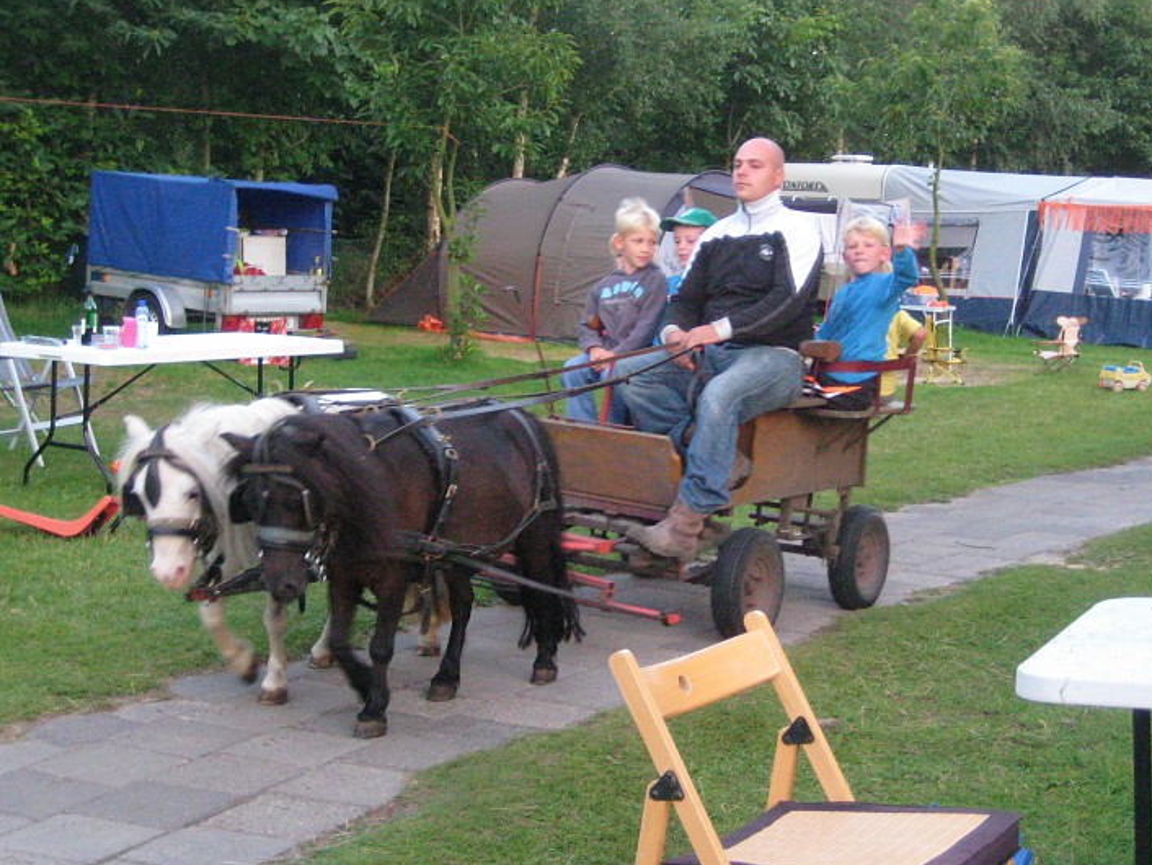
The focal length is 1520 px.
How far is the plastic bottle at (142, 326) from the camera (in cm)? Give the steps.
Opposite edges: (141, 298), (144, 348)
Physical size ≈ 30.4 cm
Apparent size = sqrt((144 - 141)^2 + (348 - 298)^2) = 50 px
Distance = focal length * physical size / apparent size = 1520 * 30.4 / 50 = 924.2 cm
